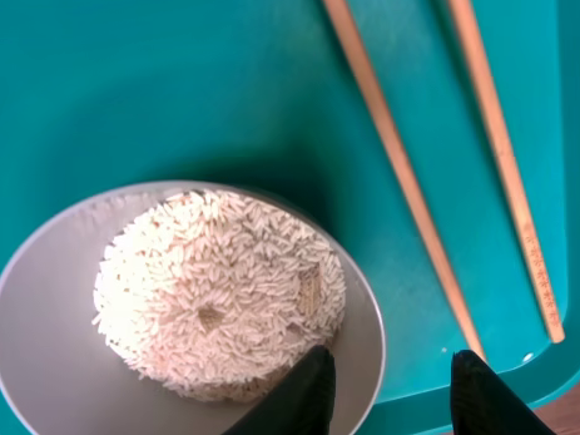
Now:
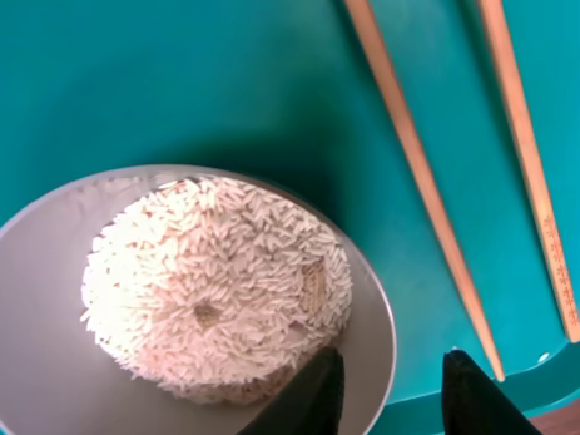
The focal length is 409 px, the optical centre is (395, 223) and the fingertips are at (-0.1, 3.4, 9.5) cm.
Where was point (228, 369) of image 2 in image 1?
[230, 368]
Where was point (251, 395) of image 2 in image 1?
[251, 393]
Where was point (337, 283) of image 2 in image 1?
[332, 288]
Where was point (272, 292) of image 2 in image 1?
[271, 296]
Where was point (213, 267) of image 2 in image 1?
[216, 273]
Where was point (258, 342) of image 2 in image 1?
[258, 343]
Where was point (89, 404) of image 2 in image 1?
[100, 402]
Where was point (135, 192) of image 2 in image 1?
[144, 205]
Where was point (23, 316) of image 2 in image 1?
[41, 319]
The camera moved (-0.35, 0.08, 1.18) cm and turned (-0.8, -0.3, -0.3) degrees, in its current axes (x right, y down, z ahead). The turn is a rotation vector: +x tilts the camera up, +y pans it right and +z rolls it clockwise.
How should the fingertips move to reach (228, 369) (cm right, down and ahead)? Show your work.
Match in image 1: (230, 368)
Lens distortion: small
Corrected for the turn = (230, 368) rotated by (0.8, 0.3, 0.3) degrees = (233, 360)
Disparity in y = 360 - 369 = -9 px, too small to triangulate
Depth by eye ≈ 15.8 cm
Right of the camera = (x - centre x) × depth / focal length = (228 - 395) × 15.8 / 409 = -6.5 cm
Down from the camera = (y - centre y) × depth / focal length = (369 - 223) × 15.8 / 409 = 5.6 cm
Offset = (right, down, depth) - fingertips = (-6.5, 5.6, 15.8) - (-0.1, 3.4, 9.5) = (-6.4, 2.2, 6.3) cm
Between the fingers? no
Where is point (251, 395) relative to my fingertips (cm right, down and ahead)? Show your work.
Match in image 1: (251, 393)
Lens distortion: small
Corrected for the turn = (251, 393) rotated by (0.8, 0.3, 0.3) degrees = (253, 385)
Disparity in y = 385 - 395 = -10 px
Pixels from centre = 385 - 223 = 162 px
Depth = (focal length × move down - pixels from centre × move ahead) / disparity = (409 × 0.08 - 162 × 1.18) / (-10) = (32.72 - 191.16) / (-10) = -158.44 / (-10) = 15.8 cm
Right of the camera = (x - centre x) × depth / focal length = (251 - 395) × 15.8 / 409 = -5.6 cm
Down from the camera = (y - centre y) × depth / focal length = (395 - 223) × 15.8 / 409 = 6.6 cm
Offset = (right, down, depth) - fingertips = (-5.6, 6.6, 15.8) - (-0.1, 3.4, 9.5) = (-5.5, 3.2, 6.3) cm
Between the fingers? no
